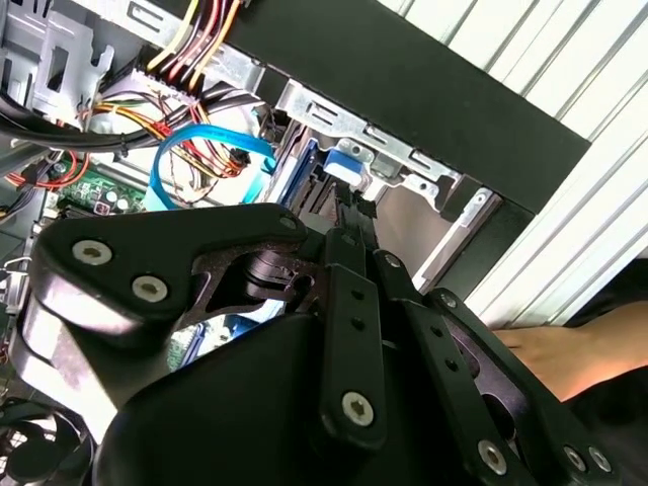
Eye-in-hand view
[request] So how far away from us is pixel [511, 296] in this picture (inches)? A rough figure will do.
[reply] 17 inches
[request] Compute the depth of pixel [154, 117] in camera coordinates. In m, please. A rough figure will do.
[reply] 0.29 meters
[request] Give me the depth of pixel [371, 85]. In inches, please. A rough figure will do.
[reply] 6 inches
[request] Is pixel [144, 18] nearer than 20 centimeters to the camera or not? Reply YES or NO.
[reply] YES
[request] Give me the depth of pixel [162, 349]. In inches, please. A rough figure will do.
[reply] 3 inches
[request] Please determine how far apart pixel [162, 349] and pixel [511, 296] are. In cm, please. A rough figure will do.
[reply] 42 centimeters
